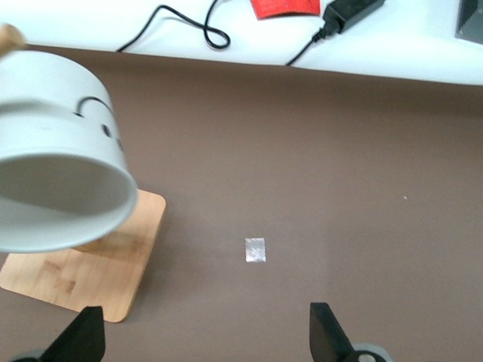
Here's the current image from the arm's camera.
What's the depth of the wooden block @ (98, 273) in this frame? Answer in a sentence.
The wooden block @ (98, 273) sits about 0.413 m away.
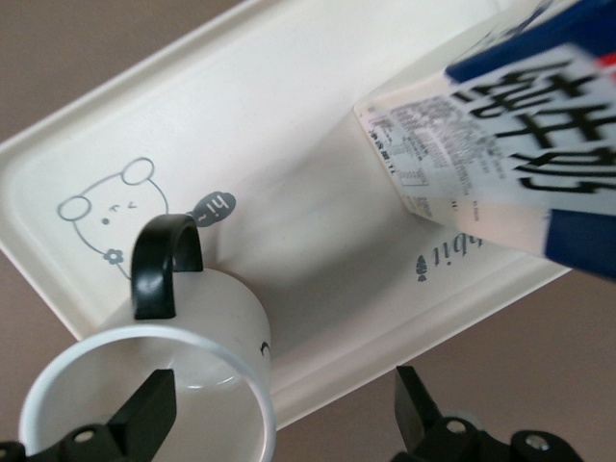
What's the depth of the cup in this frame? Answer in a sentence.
The cup sits about 0.140 m away.
